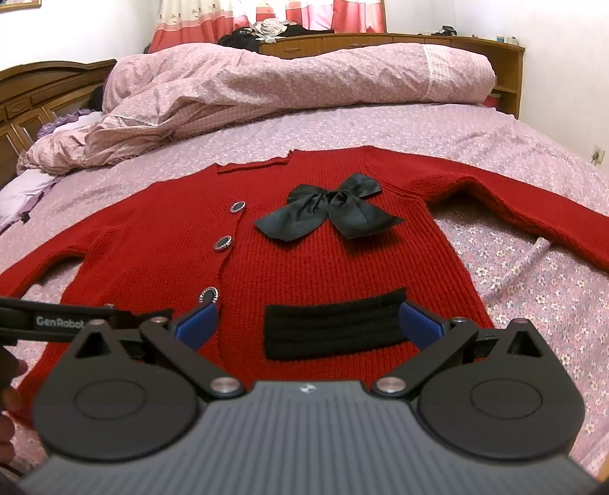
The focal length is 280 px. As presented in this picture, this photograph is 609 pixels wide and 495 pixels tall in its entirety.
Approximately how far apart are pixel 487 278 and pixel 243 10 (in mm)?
3051

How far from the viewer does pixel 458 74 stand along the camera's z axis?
66.9cm

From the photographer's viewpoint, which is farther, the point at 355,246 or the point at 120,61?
the point at 120,61

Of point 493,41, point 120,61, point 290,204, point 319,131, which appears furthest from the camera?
point 493,41

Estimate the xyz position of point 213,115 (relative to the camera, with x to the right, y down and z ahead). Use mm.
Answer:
(-254, -362, 695)

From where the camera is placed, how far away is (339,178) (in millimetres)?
371

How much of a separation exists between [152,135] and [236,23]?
2319mm

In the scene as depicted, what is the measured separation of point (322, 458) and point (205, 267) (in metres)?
0.251

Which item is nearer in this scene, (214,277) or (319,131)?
(214,277)

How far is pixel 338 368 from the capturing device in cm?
19.4

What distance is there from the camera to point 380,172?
365 millimetres

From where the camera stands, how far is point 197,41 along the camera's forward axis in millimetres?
1997

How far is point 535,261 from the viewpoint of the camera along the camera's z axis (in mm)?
213

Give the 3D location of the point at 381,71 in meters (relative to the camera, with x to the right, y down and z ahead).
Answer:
(0.217, -0.496, 0.674)

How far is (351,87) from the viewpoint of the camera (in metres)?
0.687

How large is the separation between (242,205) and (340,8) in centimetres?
261.7

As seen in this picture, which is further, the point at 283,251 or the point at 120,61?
the point at 120,61

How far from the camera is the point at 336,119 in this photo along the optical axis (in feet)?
2.117

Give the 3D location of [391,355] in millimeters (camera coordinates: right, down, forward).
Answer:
(63, 80, 192)

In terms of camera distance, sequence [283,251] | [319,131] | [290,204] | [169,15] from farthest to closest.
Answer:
1. [169,15]
2. [319,131]
3. [290,204]
4. [283,251]

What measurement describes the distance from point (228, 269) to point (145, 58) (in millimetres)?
1428

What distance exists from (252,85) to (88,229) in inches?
22.14

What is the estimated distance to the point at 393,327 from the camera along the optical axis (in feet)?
0.670
